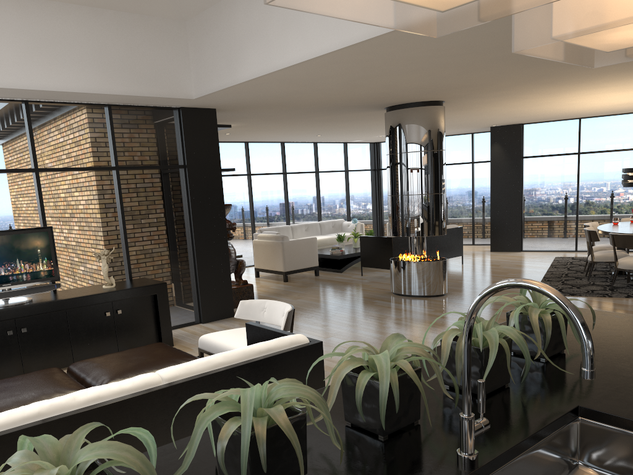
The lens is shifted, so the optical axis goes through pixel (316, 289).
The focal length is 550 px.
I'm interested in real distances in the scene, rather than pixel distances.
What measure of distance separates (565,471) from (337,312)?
5969mm

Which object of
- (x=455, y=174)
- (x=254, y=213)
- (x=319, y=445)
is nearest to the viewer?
(x=319, y=445)

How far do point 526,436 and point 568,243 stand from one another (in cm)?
1151

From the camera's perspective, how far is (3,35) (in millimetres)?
4944

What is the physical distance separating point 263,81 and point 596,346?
4.41 metres

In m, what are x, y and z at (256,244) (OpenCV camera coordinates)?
(-1.15, -0.87, 10.48)

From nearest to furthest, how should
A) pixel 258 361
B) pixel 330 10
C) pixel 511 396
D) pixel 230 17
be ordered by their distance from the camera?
pixel 330 10
pixel 511 396
pixel 258 361
pixel 230 17

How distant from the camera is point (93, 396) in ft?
8.38

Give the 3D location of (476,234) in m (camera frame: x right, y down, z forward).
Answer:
(4.01, -1.38, 13.69)

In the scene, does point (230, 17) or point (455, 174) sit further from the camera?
point (455, 174)

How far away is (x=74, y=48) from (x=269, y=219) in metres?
7.40

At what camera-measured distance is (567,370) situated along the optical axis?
1.72 meters

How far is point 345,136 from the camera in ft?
40.2

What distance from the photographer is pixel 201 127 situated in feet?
22.5

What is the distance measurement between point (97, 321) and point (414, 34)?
4.10m

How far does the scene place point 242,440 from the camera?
102 centimetres

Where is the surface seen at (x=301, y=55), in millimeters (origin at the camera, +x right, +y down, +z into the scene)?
(-129, -1995, 4659)

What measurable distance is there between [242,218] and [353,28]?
26.9ft

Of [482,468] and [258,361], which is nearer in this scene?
[482,468]

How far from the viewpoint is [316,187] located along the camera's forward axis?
1337 cm

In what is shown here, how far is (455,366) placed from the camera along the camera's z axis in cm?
144

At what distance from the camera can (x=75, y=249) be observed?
6.15 meters

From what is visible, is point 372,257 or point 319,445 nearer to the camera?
point 319,445
